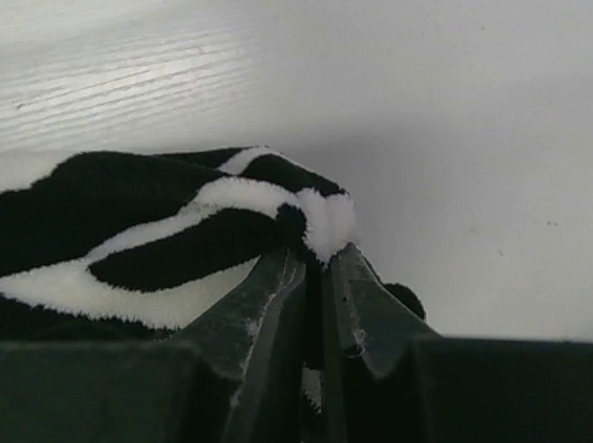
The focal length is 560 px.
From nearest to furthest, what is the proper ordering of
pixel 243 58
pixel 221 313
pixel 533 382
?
1. pixel 533 382
2. pixel 221 313
3. pixel 243 58

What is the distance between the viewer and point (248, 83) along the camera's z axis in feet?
1.290

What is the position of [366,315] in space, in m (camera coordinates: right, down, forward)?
(0.011, 0.015, 0.088)

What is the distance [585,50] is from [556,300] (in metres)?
0.200

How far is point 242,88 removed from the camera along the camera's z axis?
15.50 inches

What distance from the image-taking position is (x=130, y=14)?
0.378 meters

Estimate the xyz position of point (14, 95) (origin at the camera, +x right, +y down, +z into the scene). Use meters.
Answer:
(-0.196, -0.087, 0.389)

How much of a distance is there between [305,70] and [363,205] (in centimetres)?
10.9

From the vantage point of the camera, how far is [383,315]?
8.8 centimetres

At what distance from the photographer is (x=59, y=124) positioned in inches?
15.44

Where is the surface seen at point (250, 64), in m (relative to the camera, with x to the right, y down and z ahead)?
(-0.032, -0.111, 0.391)

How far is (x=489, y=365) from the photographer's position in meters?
0.032

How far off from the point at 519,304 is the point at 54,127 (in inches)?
14.89

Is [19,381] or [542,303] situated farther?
[542,303]

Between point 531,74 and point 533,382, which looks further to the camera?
point 531,74

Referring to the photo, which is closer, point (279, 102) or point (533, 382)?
point (533, 382)

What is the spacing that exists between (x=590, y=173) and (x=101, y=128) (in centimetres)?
37.2

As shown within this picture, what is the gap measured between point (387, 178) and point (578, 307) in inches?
7.67

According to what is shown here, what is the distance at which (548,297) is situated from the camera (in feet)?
1.460

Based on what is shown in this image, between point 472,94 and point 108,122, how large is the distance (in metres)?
0.265

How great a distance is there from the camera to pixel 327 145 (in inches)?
16.01

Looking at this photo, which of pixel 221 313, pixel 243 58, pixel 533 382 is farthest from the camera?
pixel 243 58

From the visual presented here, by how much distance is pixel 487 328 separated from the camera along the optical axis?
0.440 metres
